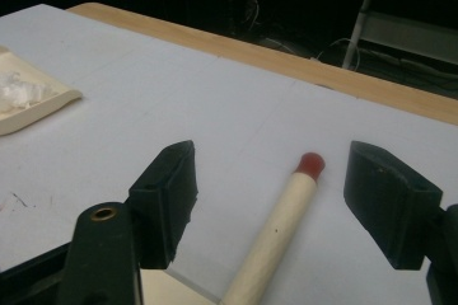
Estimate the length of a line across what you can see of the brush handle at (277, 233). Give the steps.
True span: about 2.0 cm
Endpoints: (264, 226), (289, 240)
Span in the image = sqrt((289 - 264)^2 + (240 - 226)^2) = 29 px
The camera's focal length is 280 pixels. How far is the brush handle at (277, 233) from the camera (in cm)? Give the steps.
Distance from the camera = focal length * true span / span in the image = 280 * 2.0 / 29 = 19.3 cm
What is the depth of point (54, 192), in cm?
22.8
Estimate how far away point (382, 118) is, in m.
0.310
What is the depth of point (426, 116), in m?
0.340
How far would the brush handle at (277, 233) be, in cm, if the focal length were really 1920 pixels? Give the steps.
Distance from the camera = focal length * true span / span in the image = 1920 * 2.0 / 29 = 132.4 cm
